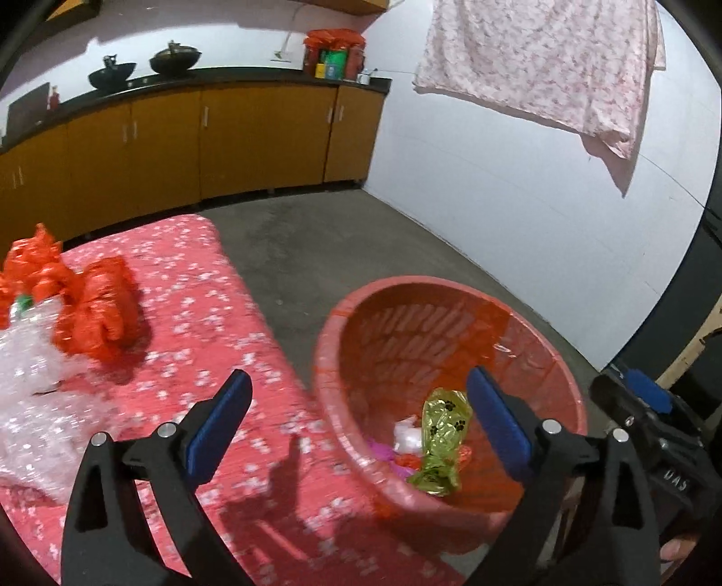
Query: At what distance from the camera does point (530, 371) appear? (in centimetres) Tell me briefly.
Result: The distance between the lens and point (530, 371) is 28.0 centimetres.
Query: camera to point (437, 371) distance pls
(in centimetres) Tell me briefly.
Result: From the lens, point (437, 371) is about 37.3 centimetres away.
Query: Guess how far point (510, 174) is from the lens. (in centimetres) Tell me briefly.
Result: In this image, the depth of point (510, 174) is roughly 107.4 centimetres.
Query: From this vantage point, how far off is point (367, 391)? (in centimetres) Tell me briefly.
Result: Point (367, 391) appears at a camera distance of 35.0 centimetres.
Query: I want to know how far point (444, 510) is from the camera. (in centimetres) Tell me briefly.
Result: Measured from the camera, point (444, 510) is 11.5 centimetres away.
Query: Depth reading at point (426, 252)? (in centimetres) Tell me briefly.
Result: Point (426, 252) lies at roughly 139.7 centimetres from the camera.
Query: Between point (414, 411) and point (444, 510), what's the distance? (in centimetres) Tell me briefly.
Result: Between point (414, 411) and point (444, 510), the distance is 28.9 centimetres.
